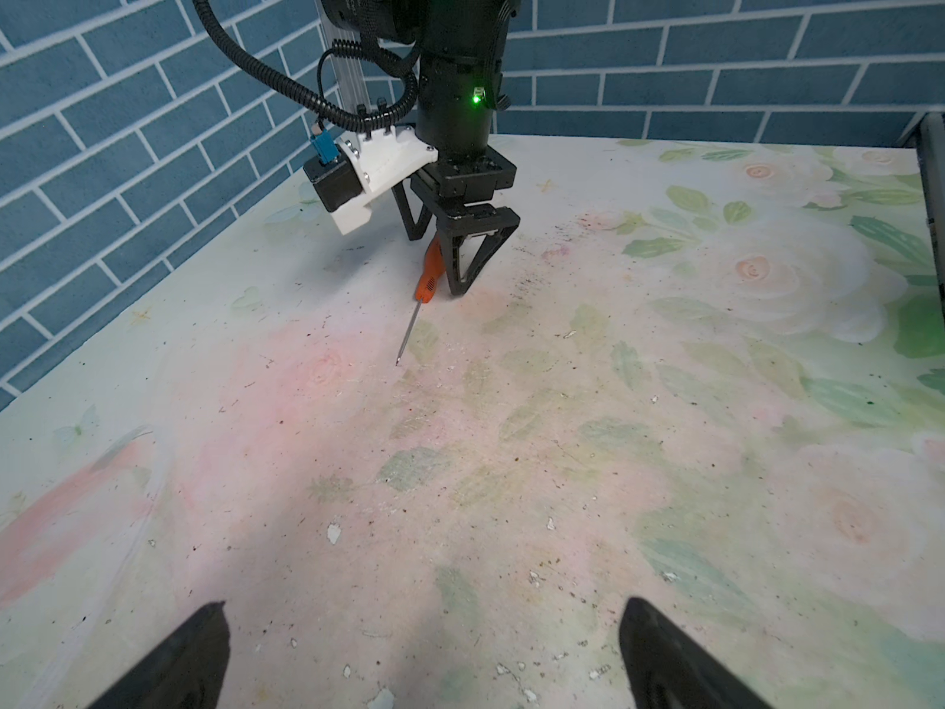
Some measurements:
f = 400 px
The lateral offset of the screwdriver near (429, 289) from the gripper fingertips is 0.011 metres to the right.
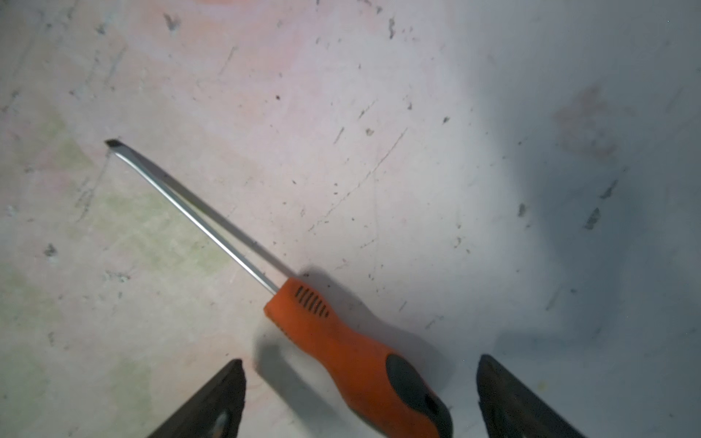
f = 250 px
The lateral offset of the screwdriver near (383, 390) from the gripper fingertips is 0.011 metres to the right.
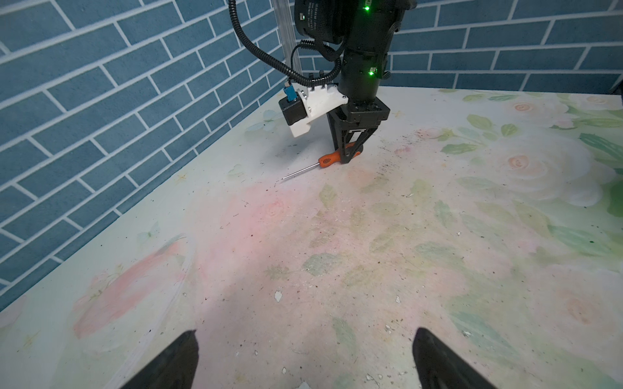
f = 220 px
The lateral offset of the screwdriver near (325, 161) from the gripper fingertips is 0.042 metres to the right.
